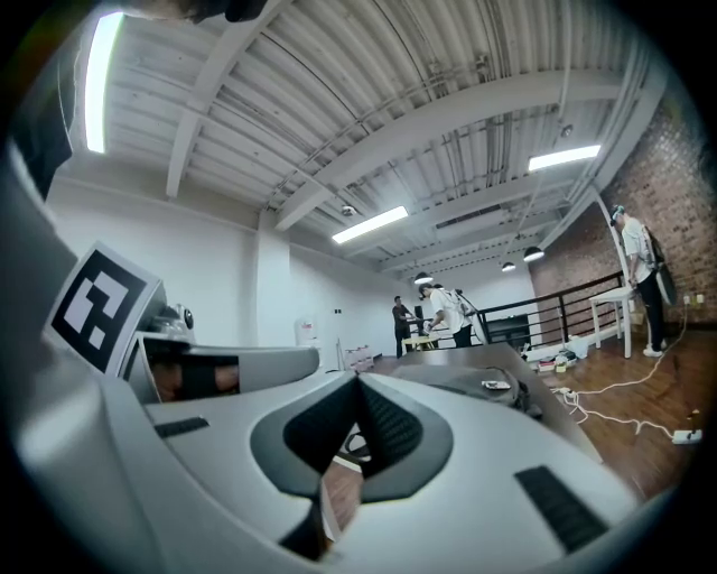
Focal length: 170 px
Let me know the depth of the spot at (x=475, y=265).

The camera is 4.98 m from the spot at (x=475, y=265).

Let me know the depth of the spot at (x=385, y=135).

The camera is 1.38 m from the spot at (x=385, y=135).

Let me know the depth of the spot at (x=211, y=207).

The camera is 1.81 m from the spot at (x=211, y=207).

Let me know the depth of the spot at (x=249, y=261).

The camera is 2.26 m from the spot at (x=249, y=261).

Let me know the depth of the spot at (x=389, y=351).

The camera is 4.84 m from the spot at (x=389, y=351).

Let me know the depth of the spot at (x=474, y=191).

The camera is 2.52 m from the spot at (x=474, y=191).

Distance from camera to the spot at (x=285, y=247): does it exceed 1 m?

yes

